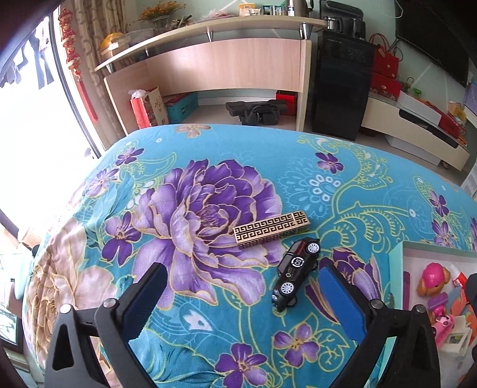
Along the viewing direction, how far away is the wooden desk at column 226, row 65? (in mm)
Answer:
From where the picture was taken, the wooden desk at column 226, row 65 is about 981 mm away.
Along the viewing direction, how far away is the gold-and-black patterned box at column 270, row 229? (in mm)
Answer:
From where the picture was taken, the gold-and-black patterned box at column 270, row 229 is about 184 mm away.
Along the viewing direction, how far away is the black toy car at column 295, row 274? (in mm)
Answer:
From where the picture was taken, the black toy car at column 295, row 274 is about 138 mm away.
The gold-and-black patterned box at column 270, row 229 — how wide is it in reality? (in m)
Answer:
Edge to edge, the gold-and-black patterned box at column 270, row 229 spans 0.023 m.
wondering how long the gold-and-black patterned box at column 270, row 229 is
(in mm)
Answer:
The longest visible dimension of the gold-and-black patterned box at column 270, row 229 is 80 mm.
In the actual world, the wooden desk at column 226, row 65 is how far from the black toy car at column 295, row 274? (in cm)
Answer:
A string stretched from the wooden desk at column 226, row 65 to the black toy car at column 295, row 274 would measure 136.3 cm.
